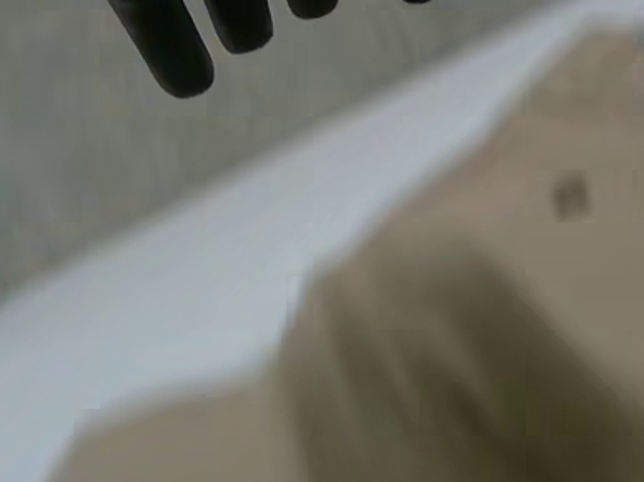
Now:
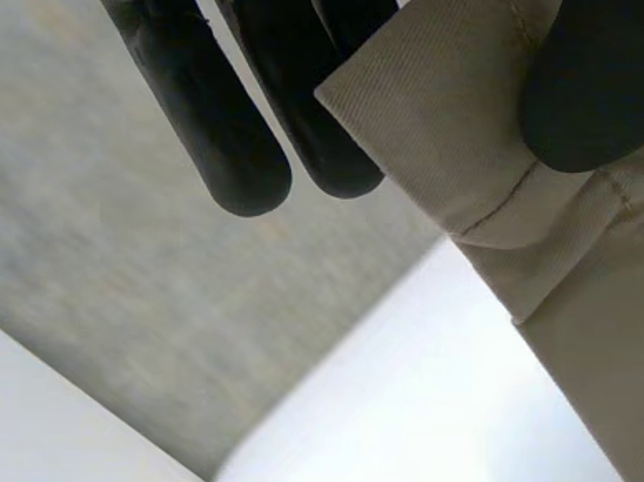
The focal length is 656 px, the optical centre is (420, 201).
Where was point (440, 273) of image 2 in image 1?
[263, 183]
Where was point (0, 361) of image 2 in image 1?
out of view
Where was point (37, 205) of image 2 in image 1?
out of view
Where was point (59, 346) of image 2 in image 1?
out of view
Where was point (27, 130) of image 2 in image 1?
out of view
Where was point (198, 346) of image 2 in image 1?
out of view
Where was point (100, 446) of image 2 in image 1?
out of view
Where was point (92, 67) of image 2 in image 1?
out of view
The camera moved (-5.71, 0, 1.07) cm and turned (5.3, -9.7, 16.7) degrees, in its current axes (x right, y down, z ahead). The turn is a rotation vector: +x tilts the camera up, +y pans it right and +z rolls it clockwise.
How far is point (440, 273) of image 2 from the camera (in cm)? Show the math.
In image 1: (263, 183)
Lens distortion: small
With the camera's turn undone = (263, 183) rotated by (-5.3, 9.7, -16.7) degrees = (385, 272)
Shift in x = 385 − 440 = -55 px
Pixels from centre = 385 − 420 = -35 px
Depth = (focal length × move right − pixels from centre × move ahead) / shift = (656 × (-5.71) − (-35) × 1.07) / (-55) = (-3745.76 − (-37.45)) / (-55) = -3708.31 / (-55) = 67.4 cm
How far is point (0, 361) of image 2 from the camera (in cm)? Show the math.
In image 1: out of view, so can't triangulate
Estimated depth ≈ 61.9 cm
